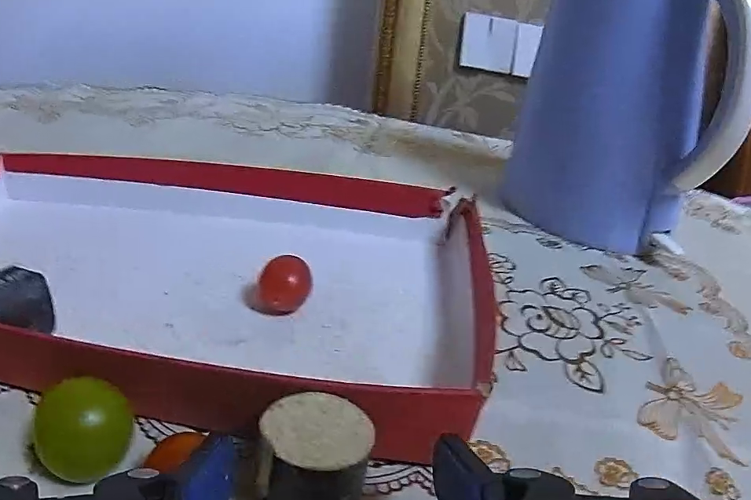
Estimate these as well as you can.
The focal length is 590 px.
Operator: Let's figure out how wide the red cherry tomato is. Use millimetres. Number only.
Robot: 25
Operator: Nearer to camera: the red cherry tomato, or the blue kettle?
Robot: red cherry tomato
